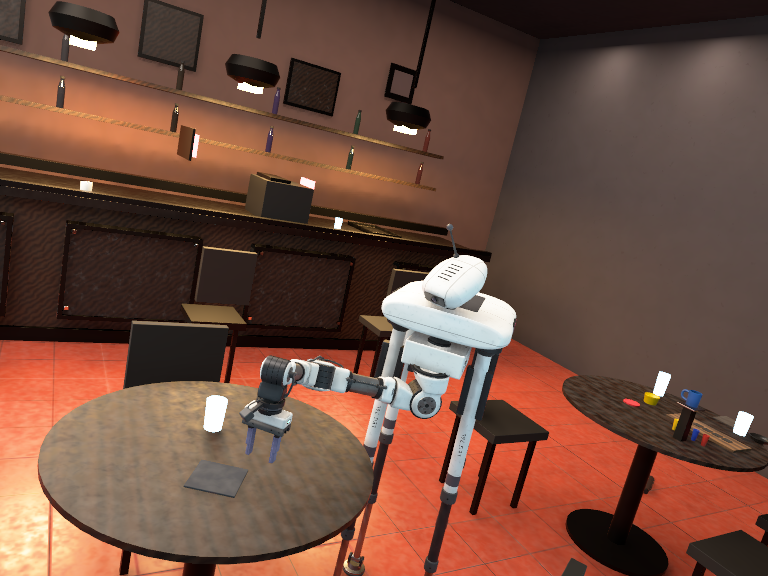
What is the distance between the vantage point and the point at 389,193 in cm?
663.5

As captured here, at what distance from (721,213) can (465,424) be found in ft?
13.72

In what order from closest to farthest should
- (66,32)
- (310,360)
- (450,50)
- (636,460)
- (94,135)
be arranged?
(310,360) < (636,460) < (66,32) < (94,135) < (450,50)

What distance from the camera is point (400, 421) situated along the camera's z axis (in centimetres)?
402.8

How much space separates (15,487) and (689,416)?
3.05 meters

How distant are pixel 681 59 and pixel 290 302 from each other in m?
4.32

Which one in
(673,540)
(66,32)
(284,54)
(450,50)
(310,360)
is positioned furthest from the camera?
(450,50)

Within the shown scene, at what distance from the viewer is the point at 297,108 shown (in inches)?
229.79

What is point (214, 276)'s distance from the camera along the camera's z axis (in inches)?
141.25

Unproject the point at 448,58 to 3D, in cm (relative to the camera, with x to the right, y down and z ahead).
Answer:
(73.6, -262.0, 649.3)

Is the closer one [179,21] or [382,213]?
[179,21]

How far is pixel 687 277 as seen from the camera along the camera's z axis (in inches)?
203.65

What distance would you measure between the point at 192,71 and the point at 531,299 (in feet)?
14.46

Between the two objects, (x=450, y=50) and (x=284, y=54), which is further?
(x=450, y=50)

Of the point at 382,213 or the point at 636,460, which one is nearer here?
the point at 636,460

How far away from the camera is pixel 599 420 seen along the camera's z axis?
8.848 ft

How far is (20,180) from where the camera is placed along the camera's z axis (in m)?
3.94

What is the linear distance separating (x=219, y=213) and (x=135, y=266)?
0.71m

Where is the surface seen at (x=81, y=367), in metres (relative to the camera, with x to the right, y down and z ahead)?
(-1.997, 0.525, 3.756)

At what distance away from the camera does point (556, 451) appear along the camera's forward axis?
4.12 meters

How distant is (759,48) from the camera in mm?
4800

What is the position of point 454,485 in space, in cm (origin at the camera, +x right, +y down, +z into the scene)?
(24.5, 68.6, 197.5)

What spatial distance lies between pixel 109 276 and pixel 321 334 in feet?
5.98
